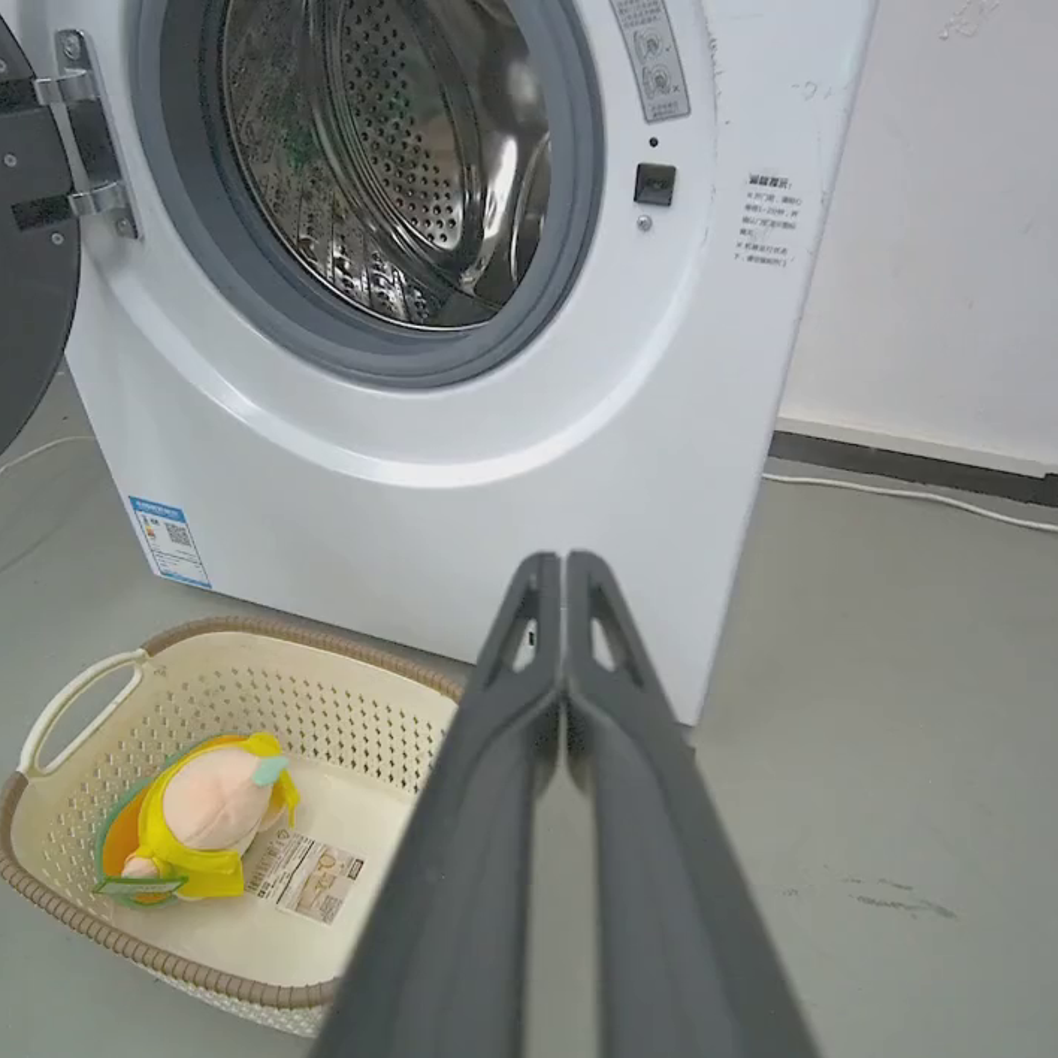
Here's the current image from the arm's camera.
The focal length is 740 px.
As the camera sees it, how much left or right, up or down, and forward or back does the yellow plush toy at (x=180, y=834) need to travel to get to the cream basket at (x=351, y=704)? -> 8.0cm to the right, 5.6cm up, 13.1cm forward
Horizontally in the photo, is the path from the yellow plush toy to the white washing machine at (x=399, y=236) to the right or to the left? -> Right
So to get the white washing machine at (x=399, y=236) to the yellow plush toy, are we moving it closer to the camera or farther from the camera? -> Closer
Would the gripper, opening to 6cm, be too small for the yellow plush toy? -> Yes
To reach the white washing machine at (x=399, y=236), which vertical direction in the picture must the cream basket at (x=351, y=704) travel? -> Up
